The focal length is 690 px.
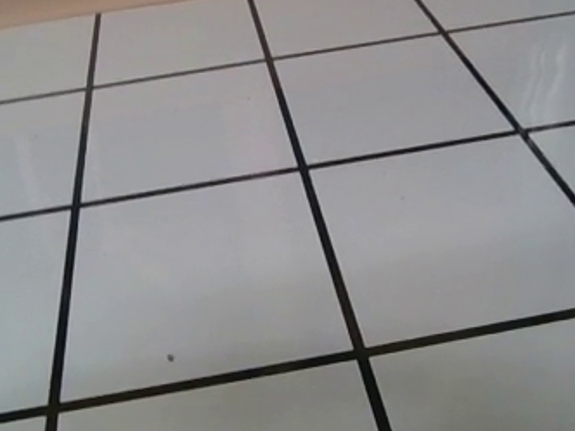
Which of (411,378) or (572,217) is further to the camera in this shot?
(572,217)

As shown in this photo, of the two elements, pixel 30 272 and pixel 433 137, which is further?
pixel 433 137

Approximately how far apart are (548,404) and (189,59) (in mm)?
263

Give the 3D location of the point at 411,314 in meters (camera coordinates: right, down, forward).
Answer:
(0.042, 0.033, 0.239)

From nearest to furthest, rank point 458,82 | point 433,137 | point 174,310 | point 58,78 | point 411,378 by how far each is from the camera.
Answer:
point 411,378, point 174,310, point 433,137, point 458,82, point 58,78

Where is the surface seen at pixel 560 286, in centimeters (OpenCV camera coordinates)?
(9.5, 2.4, 24.4)

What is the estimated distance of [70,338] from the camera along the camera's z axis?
9.50 inches

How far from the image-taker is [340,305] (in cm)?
24.4

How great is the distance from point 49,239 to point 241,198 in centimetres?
8.1

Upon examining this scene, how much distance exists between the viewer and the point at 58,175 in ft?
1.023

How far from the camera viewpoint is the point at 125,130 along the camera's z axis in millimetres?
336

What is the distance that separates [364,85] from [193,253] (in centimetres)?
13.9

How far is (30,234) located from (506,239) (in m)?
0.191

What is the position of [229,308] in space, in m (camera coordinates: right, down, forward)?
(-0.021, 0.033, 0.246)

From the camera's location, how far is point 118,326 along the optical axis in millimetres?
244

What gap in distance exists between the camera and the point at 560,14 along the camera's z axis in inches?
15.51

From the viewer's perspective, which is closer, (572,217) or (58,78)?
(572,217)

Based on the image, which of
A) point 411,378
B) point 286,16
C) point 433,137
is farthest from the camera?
point 286,16

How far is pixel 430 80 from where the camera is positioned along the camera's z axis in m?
0.350

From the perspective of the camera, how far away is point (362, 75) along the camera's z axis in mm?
359

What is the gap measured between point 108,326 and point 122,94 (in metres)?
0.160

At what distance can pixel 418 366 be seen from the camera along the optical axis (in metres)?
0.224

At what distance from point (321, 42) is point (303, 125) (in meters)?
0.085
